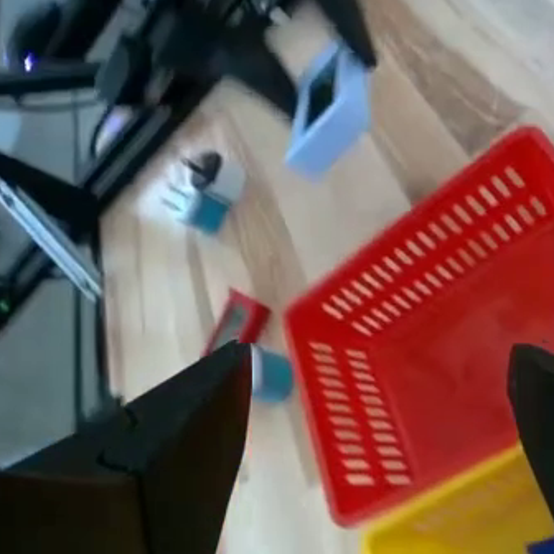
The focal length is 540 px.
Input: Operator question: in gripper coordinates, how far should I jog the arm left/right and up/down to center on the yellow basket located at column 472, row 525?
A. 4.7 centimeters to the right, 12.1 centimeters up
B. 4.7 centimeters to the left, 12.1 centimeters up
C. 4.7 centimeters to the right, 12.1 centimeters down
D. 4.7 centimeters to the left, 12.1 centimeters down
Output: C
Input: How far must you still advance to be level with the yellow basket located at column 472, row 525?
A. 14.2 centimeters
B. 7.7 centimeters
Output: B
